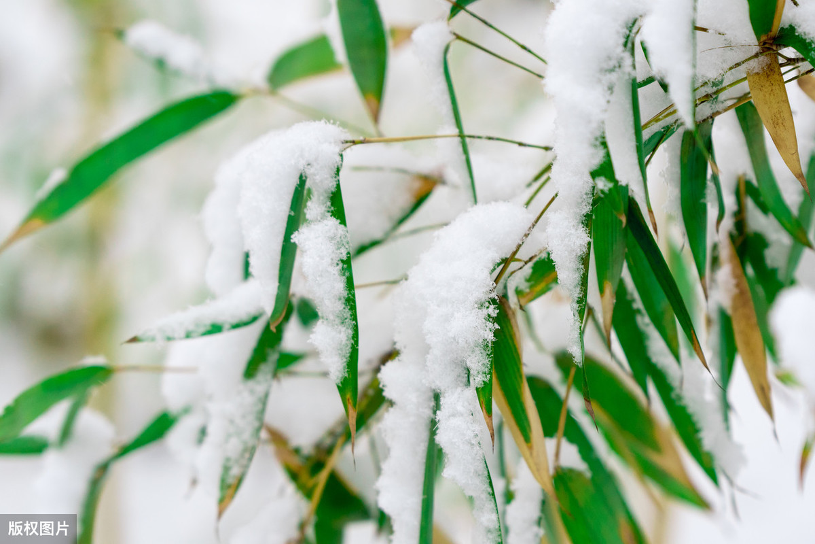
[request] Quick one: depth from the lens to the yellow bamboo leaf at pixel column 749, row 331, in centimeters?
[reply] Estimated at 24.7 cm.
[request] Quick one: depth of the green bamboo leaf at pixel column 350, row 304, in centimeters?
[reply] Estimated at 19.0 cm.
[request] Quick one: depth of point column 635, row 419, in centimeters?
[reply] Estimated at 30.9 cm.
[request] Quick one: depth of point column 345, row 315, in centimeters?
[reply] Estimated at 18.9 cm.
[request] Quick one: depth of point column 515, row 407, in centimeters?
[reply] Estimated at 19.3 cm.
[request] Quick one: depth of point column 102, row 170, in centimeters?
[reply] Estimated at 29.2 cm.
